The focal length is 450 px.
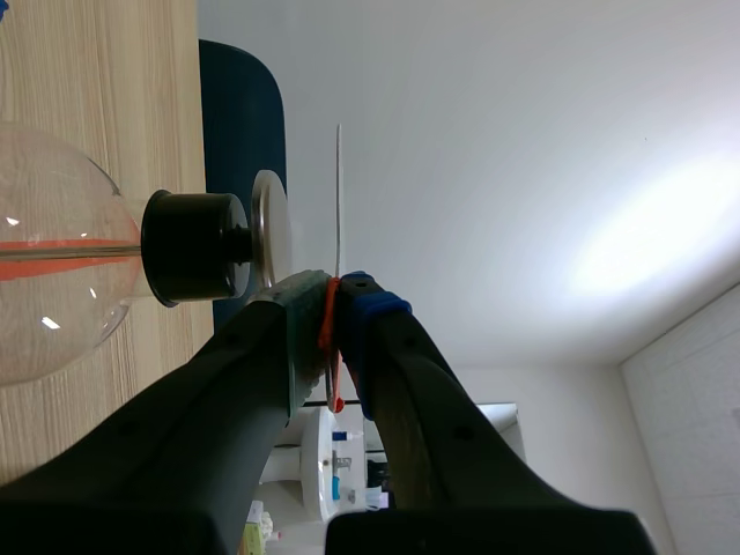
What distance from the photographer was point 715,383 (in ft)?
6.586

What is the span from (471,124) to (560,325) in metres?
1.381

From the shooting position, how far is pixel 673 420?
225.1cm

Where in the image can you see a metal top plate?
[272,231]

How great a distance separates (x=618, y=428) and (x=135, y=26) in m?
2.865

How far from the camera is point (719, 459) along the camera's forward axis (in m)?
1.983

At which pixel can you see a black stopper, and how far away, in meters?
(194,246), 0.141 meters

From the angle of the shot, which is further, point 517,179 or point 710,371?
point 710,371

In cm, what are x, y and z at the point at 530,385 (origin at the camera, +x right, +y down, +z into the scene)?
(90.5, 65.4, 266.1)

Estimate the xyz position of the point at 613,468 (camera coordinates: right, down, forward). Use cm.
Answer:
(128.6, 105.5, 242.9)

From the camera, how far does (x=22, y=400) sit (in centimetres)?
24.8

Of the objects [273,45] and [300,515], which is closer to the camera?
[273,45]

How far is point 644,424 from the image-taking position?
8.078 ft

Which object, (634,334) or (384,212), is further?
(634,334)

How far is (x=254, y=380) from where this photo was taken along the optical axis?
0.086 meters

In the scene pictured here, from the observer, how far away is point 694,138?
4.068 ft

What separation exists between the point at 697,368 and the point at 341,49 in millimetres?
2150

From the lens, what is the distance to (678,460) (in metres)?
2.218

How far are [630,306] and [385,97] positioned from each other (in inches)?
62.93
